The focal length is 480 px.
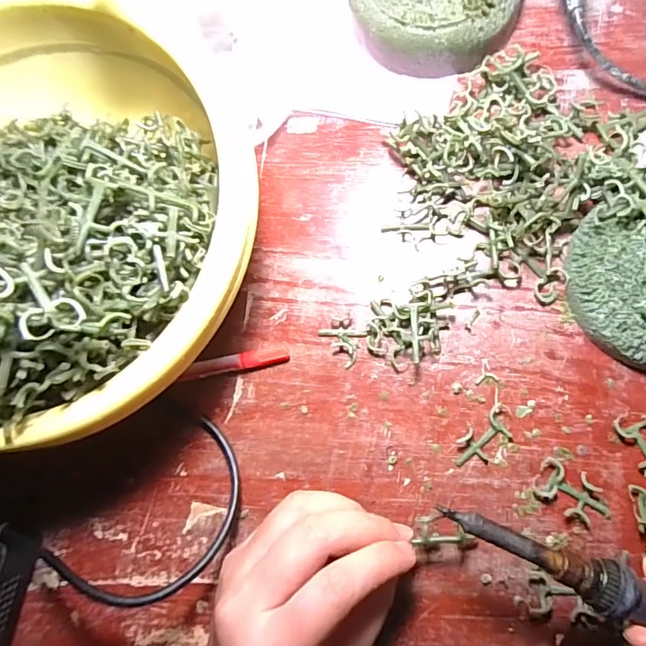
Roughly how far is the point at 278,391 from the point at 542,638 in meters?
0.197

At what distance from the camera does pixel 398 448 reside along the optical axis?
0.274 meters

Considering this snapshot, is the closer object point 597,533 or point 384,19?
point 597,533

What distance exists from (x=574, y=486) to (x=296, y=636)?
16.1cm

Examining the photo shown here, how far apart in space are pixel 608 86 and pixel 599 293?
137 millimetres

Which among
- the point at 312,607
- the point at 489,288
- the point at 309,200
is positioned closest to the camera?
the point at 312,607

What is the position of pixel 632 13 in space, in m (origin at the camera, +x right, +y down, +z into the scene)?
(0.196, -0.196, 0.276)

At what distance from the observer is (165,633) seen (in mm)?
287

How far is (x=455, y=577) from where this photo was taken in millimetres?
258

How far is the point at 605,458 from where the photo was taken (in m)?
0.249

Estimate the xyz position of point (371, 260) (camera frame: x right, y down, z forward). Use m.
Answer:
(0.031, -0.039, 0.292)

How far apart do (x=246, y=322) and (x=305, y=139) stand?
0.124 meters

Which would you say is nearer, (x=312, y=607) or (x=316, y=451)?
(x=312, y=607)

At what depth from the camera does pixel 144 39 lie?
0.250 meters

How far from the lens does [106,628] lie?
0.961ft

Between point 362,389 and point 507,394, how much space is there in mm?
84

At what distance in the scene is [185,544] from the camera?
0.959 ft

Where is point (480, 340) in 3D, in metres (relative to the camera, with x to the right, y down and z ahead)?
(0.094, 0.010, 0.272)

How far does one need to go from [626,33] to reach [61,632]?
49.4 centimetres

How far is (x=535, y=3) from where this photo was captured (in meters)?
0.290

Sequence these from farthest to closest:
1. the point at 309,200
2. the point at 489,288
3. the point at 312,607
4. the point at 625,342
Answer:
the point at 309,200 > the point at 489,288 > the point at 625,342 > the point at 312,607

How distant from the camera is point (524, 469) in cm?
25.8
